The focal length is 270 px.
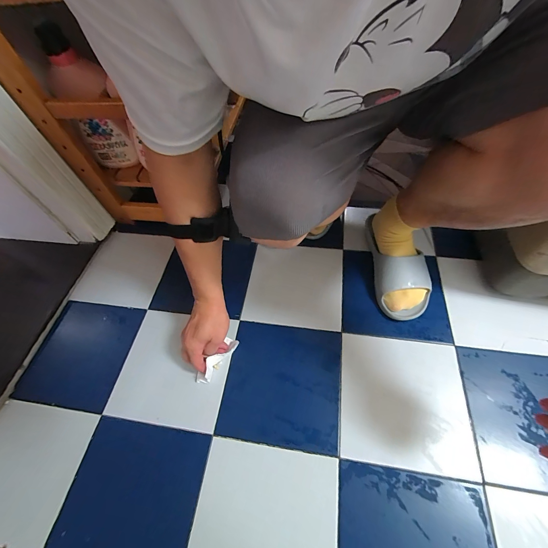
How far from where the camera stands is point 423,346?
1.622 ft

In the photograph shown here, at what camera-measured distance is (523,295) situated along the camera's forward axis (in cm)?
48.9

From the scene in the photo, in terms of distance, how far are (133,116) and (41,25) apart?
366mm

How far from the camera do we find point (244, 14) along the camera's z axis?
0.554 feet

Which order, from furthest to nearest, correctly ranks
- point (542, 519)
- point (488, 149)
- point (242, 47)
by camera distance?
point (542, 519) → point (488, 149) → point (242, 47)

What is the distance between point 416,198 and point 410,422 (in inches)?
13.68

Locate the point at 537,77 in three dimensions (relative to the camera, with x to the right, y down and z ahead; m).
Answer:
(0.190, -0.141, 0.194)

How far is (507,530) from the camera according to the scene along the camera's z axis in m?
0.358

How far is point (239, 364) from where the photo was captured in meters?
0.491

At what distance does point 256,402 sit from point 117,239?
1.750 ft

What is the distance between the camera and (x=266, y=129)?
0.863 ft

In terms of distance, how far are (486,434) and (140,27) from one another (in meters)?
0.643

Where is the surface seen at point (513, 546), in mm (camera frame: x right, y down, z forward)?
(311, 354, 349)

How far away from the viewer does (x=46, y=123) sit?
486 millimetres

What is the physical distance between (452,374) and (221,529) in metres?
0.433

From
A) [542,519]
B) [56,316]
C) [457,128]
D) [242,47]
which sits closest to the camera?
[242,47]

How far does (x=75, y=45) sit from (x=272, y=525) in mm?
819

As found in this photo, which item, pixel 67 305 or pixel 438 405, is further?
pixel 67 305

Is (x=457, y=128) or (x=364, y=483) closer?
(x=457, y=128)

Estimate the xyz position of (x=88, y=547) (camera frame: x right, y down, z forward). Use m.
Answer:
(-0.263, 0.387, 0.380)

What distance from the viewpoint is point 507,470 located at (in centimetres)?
39.2

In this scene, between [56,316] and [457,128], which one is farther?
[56,316]

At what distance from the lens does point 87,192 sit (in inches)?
24.19
